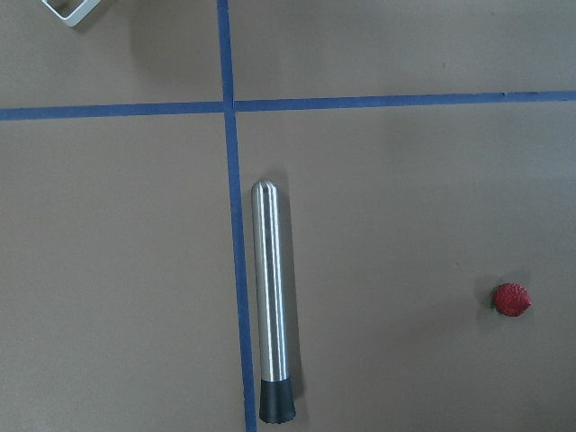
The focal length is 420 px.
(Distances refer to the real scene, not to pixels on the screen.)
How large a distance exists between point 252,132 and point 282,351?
0.196 meters

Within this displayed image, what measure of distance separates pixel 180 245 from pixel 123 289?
2.42 inches

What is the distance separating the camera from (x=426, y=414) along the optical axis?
40.2 cm

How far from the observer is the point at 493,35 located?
0.406m

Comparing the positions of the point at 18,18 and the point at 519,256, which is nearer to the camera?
the point at 18,18

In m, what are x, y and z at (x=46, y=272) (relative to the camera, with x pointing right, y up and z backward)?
(-0.207, -0.046, -0.357)

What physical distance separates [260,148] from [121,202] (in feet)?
0.427

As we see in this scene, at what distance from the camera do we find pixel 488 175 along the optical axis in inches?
16.02

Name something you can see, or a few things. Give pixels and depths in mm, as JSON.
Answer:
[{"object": "steel muddler", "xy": [271, 301], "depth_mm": 365}, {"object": "strawberry", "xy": [510, 300], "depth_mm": 387}]

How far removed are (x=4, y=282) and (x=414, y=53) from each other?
1.372 ft

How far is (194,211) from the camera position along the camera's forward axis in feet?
1.221

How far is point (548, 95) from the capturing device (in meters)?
0.414

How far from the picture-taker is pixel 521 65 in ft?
1.345

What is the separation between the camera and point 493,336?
410mm

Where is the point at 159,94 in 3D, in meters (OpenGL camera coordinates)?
(-0.113, 0.108, -0.367)

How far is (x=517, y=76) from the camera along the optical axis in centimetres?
41.0

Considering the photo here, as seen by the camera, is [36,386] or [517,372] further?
[517,372]
